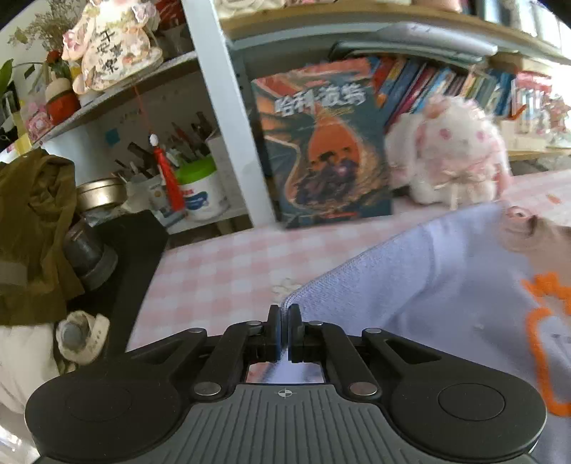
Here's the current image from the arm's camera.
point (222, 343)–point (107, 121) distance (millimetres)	752
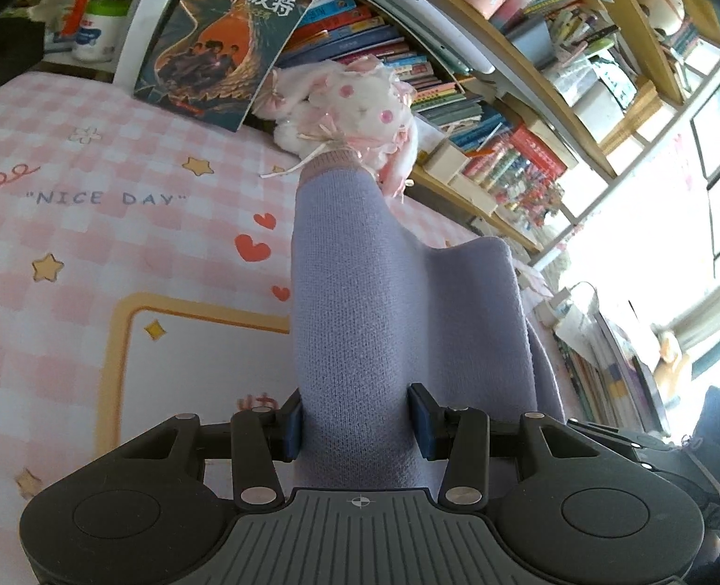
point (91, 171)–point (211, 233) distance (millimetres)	138
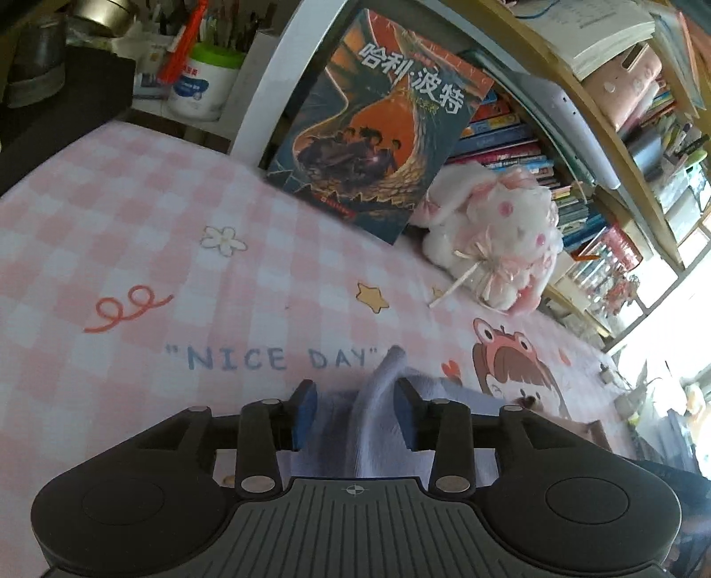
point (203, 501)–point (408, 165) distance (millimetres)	343
